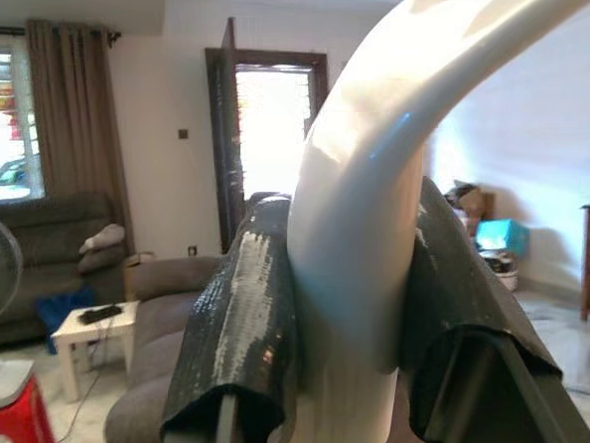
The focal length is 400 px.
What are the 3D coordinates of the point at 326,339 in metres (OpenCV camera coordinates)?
(0.005, 0.020, 0.069)

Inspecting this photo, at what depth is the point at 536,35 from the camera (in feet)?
0.25

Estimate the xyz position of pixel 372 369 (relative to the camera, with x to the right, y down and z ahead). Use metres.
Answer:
(0.014, 0.027, 0.072)

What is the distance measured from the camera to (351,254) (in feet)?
0.20

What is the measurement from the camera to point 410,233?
62 millimetres

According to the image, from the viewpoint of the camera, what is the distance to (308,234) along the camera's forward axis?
6.3 centimetres

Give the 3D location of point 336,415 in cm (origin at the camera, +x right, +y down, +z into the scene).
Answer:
(0.8, 3.8, 7.9)

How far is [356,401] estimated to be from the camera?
3.03 inches

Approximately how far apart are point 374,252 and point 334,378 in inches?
1.09

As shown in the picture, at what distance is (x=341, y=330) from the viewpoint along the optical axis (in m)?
0.07

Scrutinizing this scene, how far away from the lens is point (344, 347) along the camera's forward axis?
6.9 centimetres

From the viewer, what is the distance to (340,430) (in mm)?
81

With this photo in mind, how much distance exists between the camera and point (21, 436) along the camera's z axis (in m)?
1.05
